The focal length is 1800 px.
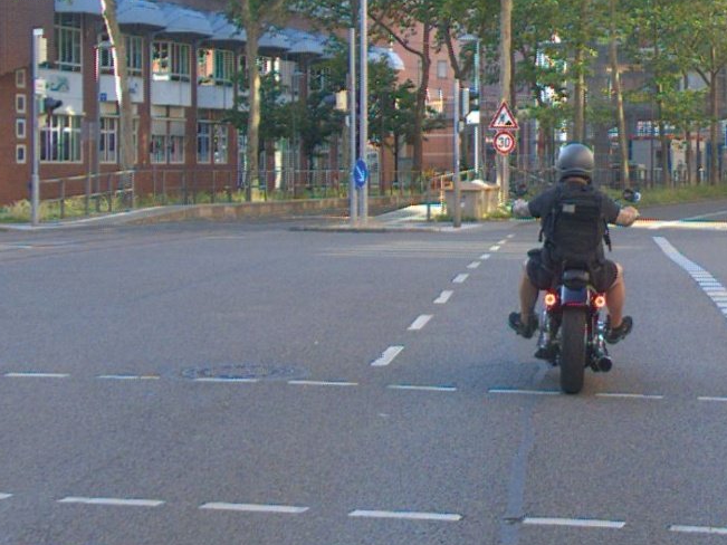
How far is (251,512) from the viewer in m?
8.12

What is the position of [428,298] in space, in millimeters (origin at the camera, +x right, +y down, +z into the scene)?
(705, 274, 19521)

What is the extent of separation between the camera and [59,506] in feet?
27.3

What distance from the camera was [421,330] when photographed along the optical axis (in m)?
16.3

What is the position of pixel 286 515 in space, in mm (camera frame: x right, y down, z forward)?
(-317, 990, 7958)

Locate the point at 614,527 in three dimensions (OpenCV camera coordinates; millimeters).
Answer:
(1047, 1017, 7550)

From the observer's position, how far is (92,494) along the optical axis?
868 centimetres

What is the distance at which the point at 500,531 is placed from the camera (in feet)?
25.1

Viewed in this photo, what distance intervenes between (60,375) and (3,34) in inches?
2530

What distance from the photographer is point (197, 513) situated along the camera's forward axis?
8090 millimetres

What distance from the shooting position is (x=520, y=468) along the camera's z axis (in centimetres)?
907

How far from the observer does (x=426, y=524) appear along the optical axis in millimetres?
7731

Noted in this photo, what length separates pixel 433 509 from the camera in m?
8.06
